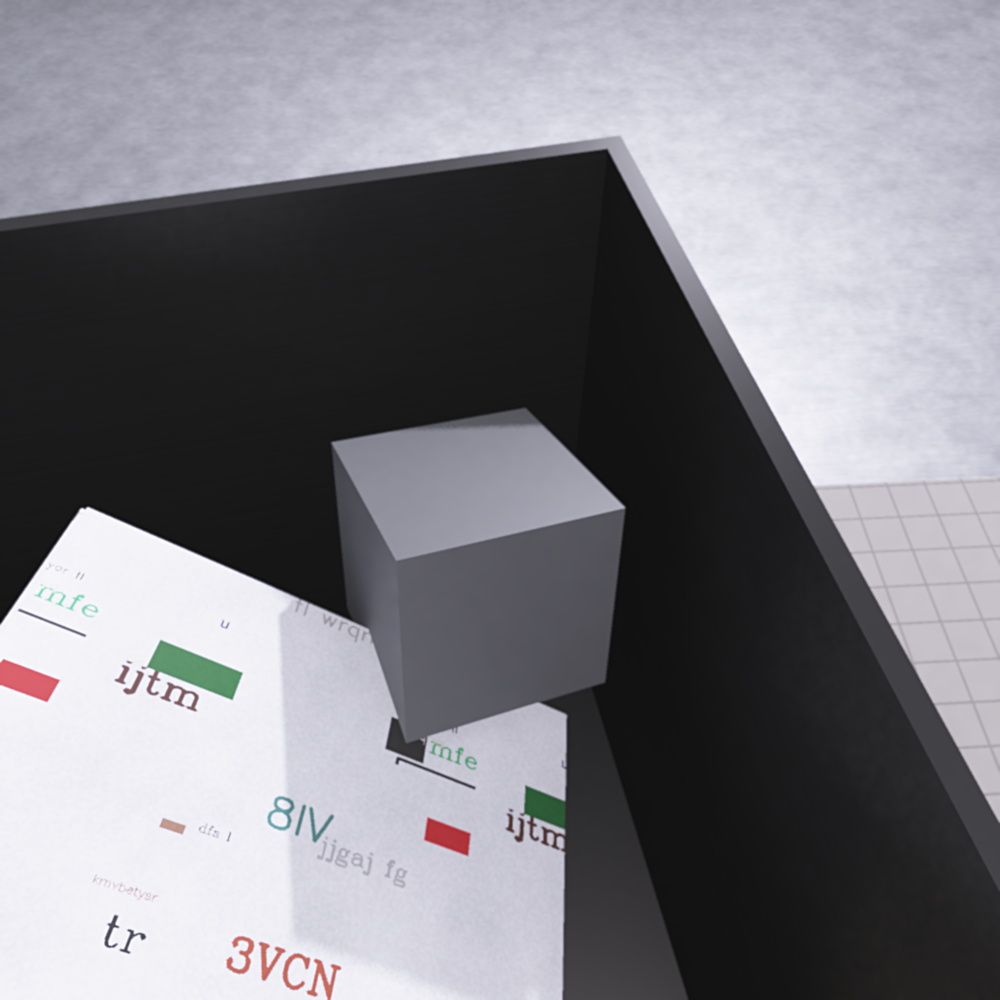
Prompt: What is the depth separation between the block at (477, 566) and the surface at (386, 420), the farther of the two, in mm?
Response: approx. 109 mm

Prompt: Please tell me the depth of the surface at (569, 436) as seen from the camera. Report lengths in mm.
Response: approx. 302 mm

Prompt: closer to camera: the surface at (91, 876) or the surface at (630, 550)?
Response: the surface at (91, 876)

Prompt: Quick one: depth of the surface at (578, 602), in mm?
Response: approx. 181 mm

